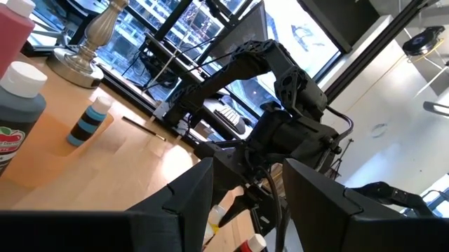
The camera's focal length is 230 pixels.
Q: Determine whether the bottle at pixel (24, 80) is within 40 centimeters of the end-effector fingertips. True or false?
A: True.
